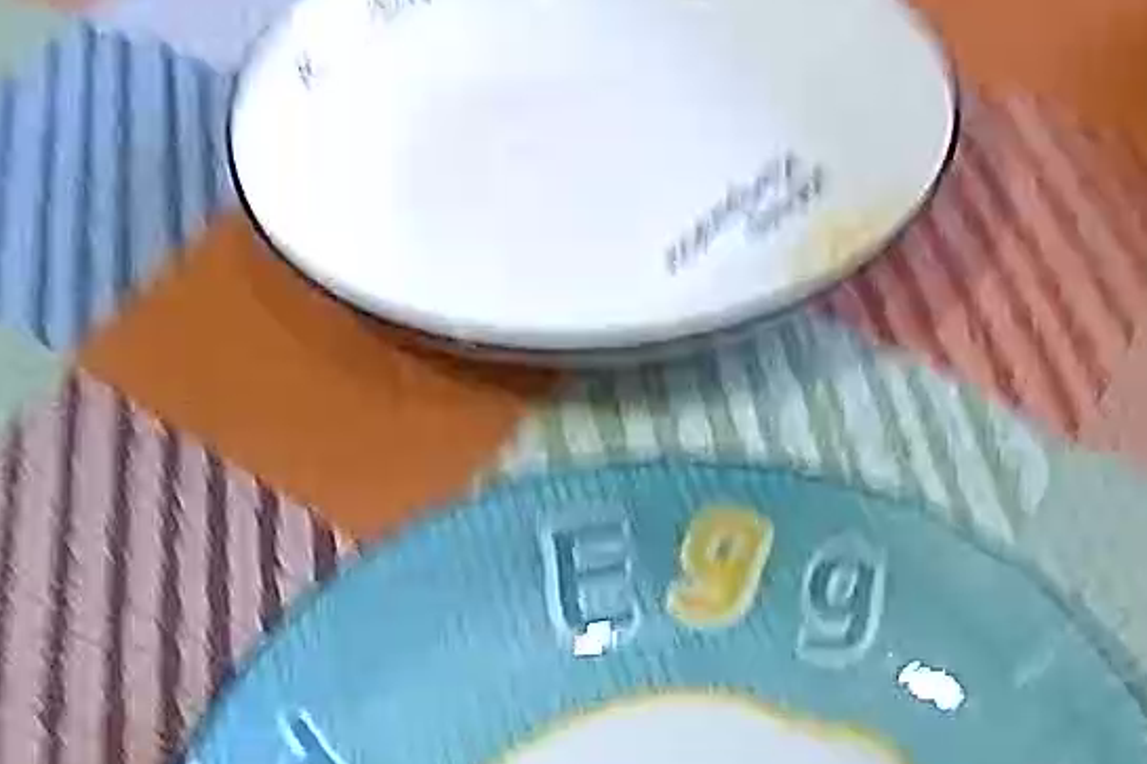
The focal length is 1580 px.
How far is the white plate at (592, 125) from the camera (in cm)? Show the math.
Real size ≈ 19.9 cm
Opposite edges: (230, 142), (958, 122)
Size in the image = √((958 - 230)² + (142 - 122)²) = 728 px
Distance from the camera = focal length · real size / size in the image = 1580 · 19.9 / 728 = 43.2 cm
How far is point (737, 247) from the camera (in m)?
0.41
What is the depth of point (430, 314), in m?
0.37
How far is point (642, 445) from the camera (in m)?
0.38
